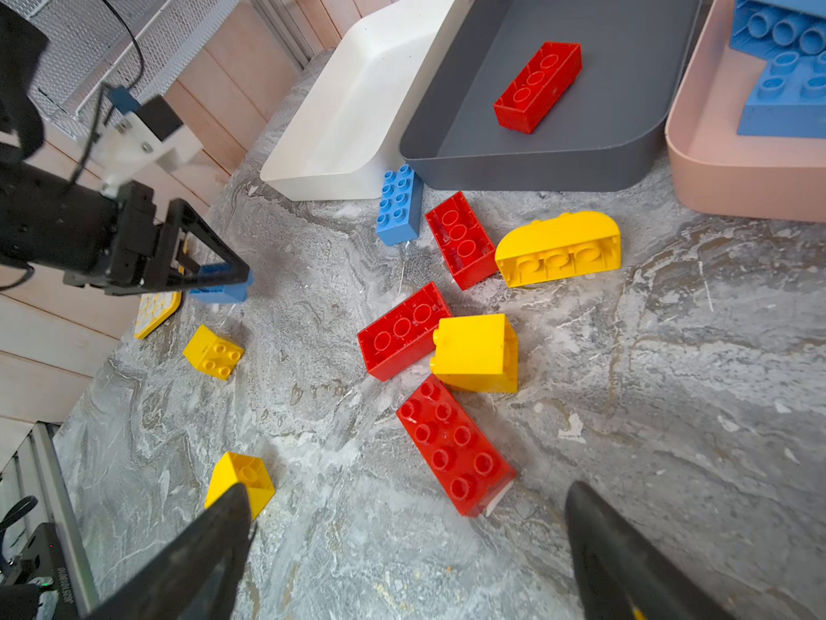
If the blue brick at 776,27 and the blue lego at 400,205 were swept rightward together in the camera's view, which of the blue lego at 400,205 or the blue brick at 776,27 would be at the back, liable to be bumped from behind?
the blue lego
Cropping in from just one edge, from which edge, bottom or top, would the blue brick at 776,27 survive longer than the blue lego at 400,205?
bottom
